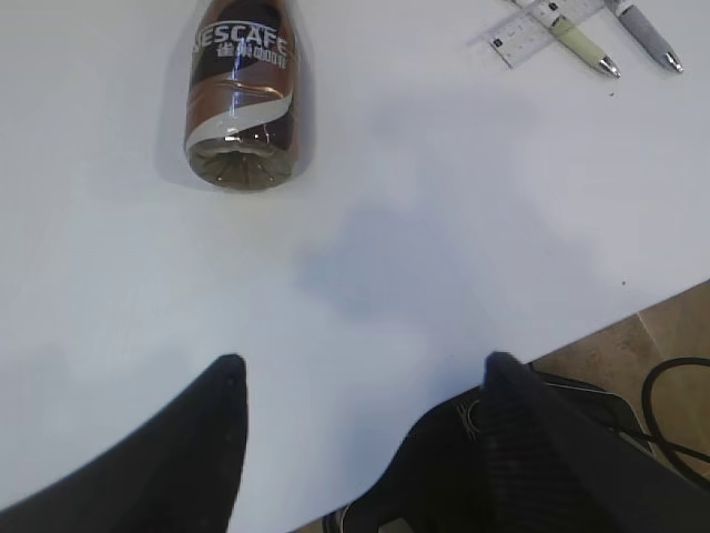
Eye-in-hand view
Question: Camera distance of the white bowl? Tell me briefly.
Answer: I don't see a white bowl.

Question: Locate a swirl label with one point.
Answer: x=241, y=94

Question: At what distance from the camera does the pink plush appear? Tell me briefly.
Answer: I can't find the pink plush in this picture.

